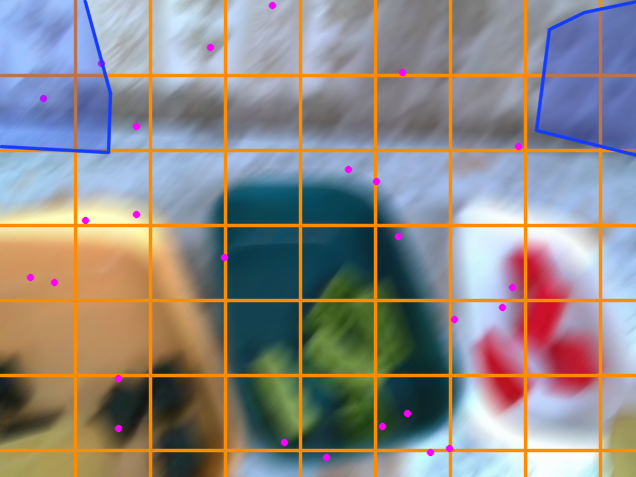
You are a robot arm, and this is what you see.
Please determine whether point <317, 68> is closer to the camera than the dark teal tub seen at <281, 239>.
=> no
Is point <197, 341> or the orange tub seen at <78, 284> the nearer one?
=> point <197, 341>
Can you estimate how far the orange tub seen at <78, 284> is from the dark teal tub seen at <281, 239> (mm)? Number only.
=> 179
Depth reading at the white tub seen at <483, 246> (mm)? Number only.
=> 528
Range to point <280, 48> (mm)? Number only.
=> 535
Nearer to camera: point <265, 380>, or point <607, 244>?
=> point <265, 380>
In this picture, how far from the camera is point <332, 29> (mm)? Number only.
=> 531
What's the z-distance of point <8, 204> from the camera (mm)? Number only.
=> 448
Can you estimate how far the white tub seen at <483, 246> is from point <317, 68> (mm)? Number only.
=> 270
